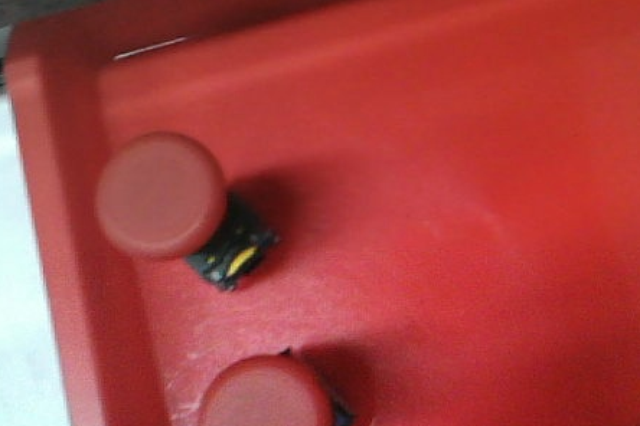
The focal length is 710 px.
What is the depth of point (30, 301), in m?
0.282
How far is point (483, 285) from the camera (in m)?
0.272
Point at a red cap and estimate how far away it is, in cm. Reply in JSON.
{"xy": [160, 197], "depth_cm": 20.5}
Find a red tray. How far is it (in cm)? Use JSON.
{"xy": [551, 197], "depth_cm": 27.5}
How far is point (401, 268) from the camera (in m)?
0.274
